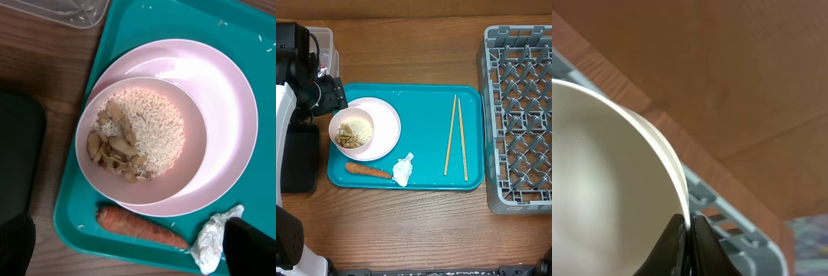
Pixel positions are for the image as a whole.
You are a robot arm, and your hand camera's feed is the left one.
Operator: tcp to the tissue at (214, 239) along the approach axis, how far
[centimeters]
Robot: about 14.3 cm
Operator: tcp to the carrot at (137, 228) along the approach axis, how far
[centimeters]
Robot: about 13.2 cm
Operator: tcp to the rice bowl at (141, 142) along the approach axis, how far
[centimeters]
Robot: about 14.9 cm
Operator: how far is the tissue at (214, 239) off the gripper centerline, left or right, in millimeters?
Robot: 101 mm to the right
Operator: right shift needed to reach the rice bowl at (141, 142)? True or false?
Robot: true
